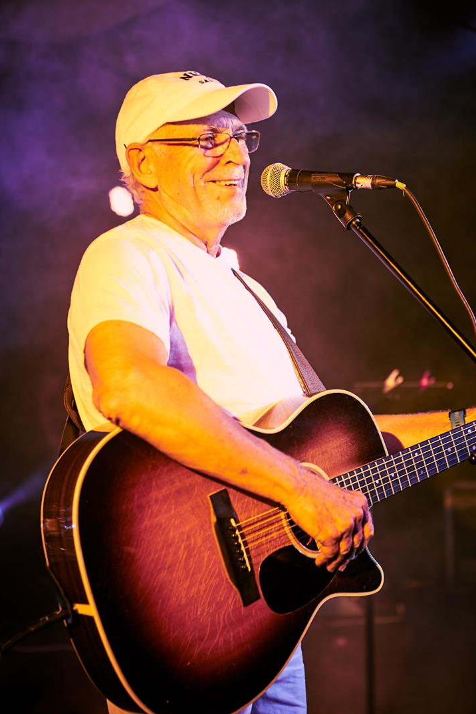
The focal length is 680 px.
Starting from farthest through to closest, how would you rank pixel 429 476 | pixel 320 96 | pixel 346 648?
pixel 320 96 > pixel 346 648 > pixel 429 476

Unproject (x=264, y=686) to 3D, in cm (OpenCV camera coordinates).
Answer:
(7, 85, 175)

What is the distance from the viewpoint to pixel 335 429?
2.03 m

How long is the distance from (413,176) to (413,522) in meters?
3.31

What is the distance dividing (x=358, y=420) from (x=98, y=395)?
0.85 m

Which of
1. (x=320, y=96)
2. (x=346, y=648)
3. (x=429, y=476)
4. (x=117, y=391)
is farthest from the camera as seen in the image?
(x=320, y=96)

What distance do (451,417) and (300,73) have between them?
458 centimetres

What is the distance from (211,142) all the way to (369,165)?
14.6 ft

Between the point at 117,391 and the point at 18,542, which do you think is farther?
the point at 18,542

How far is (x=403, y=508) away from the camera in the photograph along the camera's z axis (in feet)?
21.2

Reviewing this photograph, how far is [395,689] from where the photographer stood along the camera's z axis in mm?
4383

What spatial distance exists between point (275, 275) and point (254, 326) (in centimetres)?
413

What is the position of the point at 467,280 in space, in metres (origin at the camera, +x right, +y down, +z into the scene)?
(2.26, -0.75, 6.70)

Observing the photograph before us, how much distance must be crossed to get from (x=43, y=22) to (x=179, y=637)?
5.15 m

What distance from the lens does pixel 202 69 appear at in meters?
5.66

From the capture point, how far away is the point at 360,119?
6276 millimetres

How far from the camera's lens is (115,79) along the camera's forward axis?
5625mm

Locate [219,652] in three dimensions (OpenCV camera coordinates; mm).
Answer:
(-47, 728, 1676)

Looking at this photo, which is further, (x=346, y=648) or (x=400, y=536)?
(x=400, y=536)

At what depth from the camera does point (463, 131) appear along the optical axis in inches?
256

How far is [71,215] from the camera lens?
573 cm

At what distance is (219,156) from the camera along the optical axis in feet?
7.42

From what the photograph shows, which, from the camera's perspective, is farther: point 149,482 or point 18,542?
point 18,542
